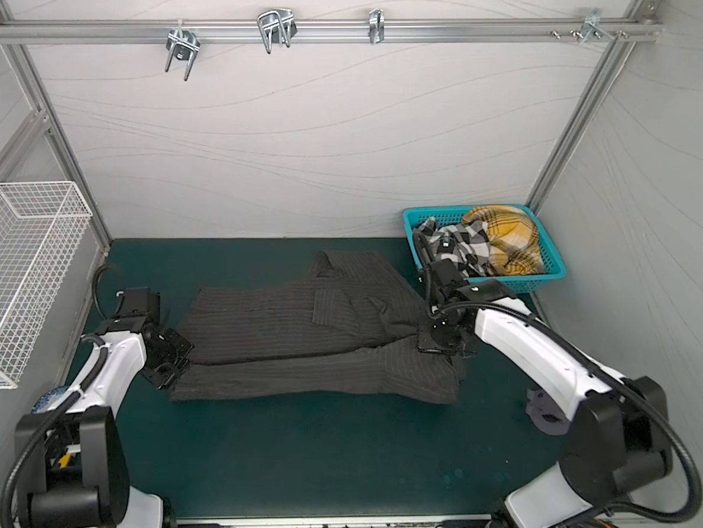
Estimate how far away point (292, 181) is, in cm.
113.4
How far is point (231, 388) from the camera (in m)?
0.906
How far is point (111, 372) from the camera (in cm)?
53.5
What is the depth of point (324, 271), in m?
1.162
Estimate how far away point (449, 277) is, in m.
0.703
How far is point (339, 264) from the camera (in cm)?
114.0
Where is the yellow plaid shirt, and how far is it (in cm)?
(515, 248), 110.1 cm
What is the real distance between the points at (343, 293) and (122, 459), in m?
0.694
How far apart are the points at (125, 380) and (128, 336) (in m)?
0.069
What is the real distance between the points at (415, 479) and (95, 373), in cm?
62.5
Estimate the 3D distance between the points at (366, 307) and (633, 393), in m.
0.665
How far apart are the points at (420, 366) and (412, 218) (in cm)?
45.9
